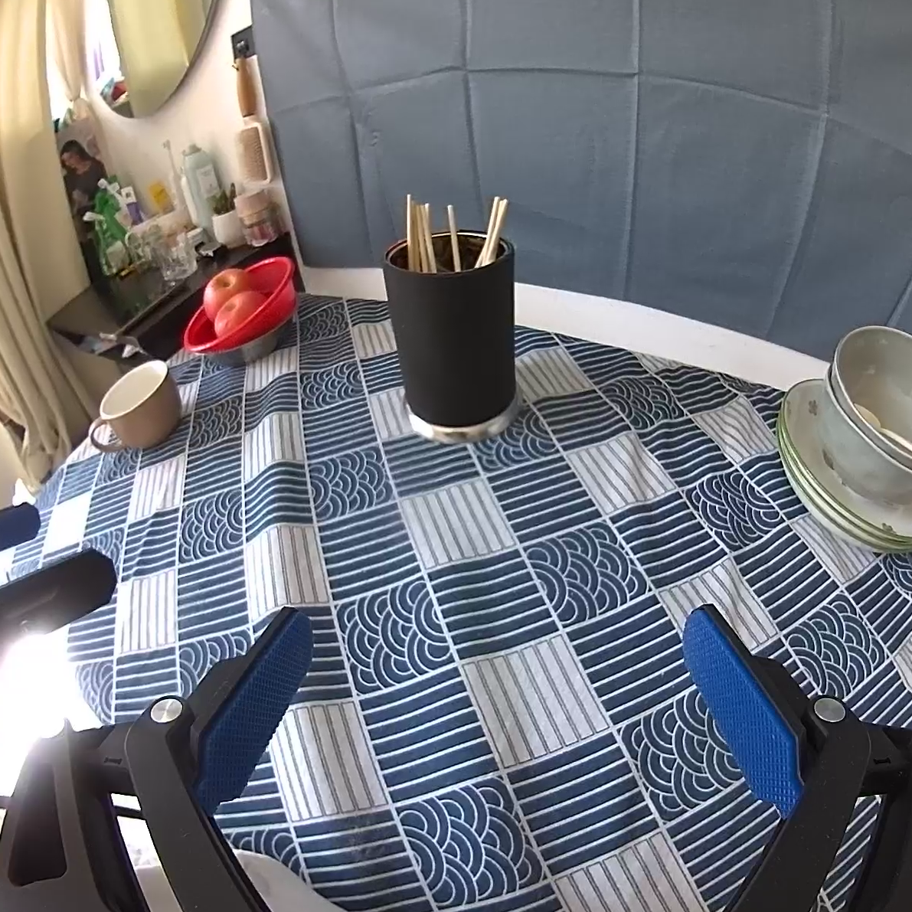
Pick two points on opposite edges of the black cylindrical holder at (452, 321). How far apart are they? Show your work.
Physical size ≈ 9.8 cm
Edge pixels: (396, 338), (513, 335)
Apparent size = √((513 − 396)² + (338 − 335)²) = 117 px
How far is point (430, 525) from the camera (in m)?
0.37
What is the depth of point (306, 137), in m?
0.56
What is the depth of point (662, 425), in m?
0.43
